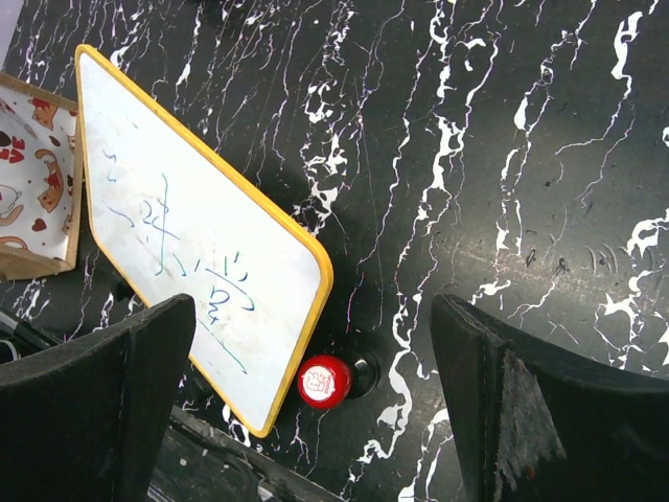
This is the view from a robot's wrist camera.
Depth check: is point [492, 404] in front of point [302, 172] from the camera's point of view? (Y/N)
Y
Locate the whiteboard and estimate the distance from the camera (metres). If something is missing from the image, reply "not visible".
[199, 261], 0.309 metres
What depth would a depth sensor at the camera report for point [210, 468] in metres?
0.389 metres
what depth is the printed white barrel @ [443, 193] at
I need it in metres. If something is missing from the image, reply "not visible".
not visible
